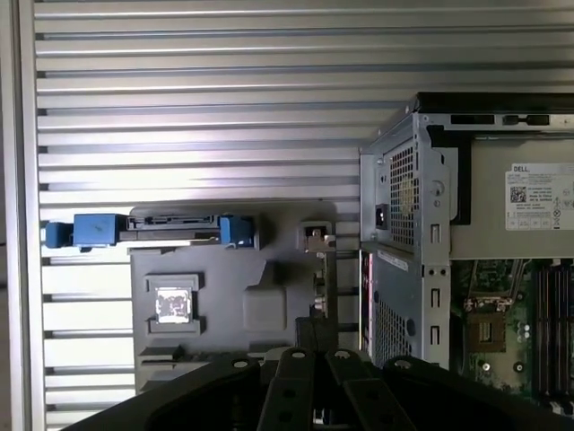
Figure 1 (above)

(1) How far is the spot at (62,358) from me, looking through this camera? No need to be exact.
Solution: 38cm
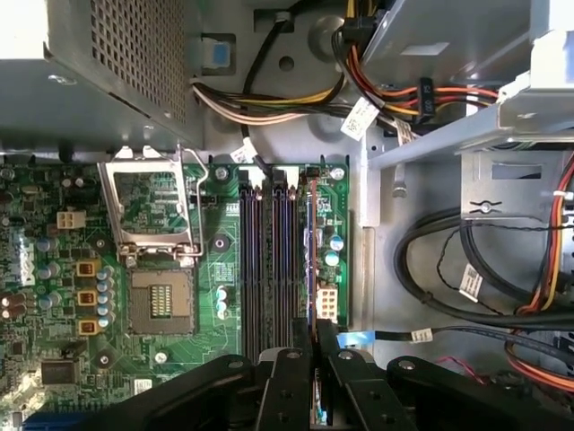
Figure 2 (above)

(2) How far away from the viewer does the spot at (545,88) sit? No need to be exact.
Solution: 8cm
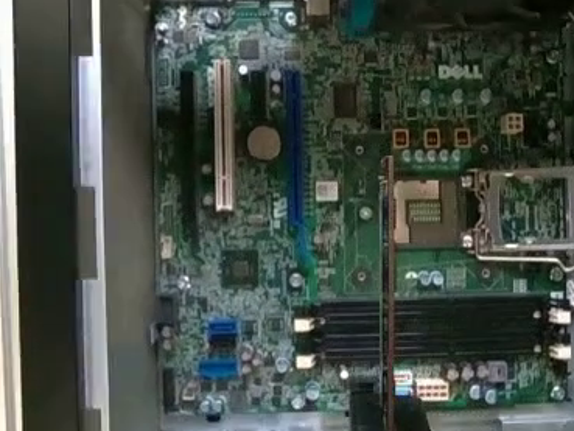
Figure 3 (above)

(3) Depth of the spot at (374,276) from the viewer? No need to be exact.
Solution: 37cm
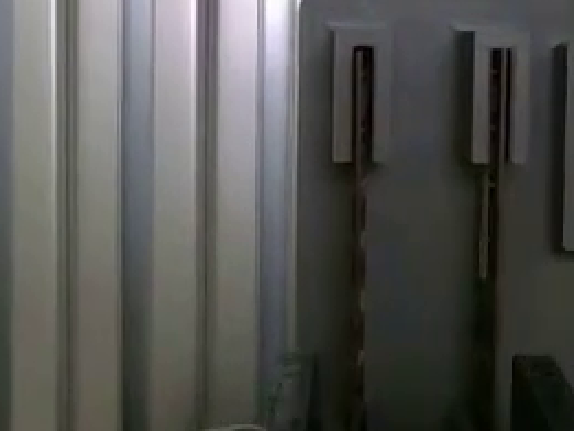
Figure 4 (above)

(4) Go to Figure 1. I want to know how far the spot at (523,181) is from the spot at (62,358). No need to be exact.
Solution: 46cm
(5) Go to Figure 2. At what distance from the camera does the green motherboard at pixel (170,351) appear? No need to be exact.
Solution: 23cm
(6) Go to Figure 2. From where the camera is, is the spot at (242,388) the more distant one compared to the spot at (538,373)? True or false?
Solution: false
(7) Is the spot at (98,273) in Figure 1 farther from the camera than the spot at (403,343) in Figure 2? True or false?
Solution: true
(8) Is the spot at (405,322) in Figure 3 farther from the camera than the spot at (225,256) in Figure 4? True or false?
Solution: true
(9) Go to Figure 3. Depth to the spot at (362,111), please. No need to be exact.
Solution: 37cm
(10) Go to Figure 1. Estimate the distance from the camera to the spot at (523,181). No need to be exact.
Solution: 22cm
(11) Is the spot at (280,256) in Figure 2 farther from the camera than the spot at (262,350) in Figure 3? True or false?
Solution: false
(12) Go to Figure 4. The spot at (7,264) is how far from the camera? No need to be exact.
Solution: 26cm
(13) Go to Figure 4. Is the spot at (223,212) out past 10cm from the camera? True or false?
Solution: true
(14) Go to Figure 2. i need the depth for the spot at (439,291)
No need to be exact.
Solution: 24cm
